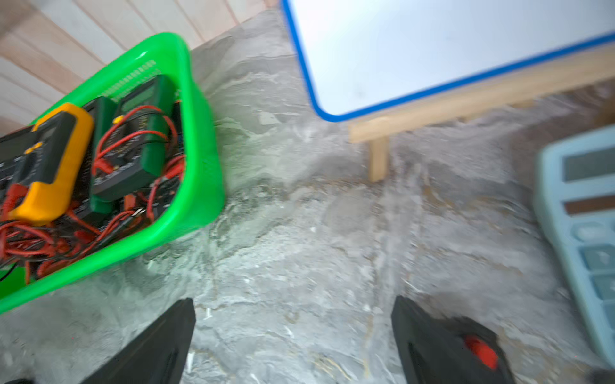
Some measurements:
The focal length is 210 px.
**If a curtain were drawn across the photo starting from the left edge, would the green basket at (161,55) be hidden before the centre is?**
yes

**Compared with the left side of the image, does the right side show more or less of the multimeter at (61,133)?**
less

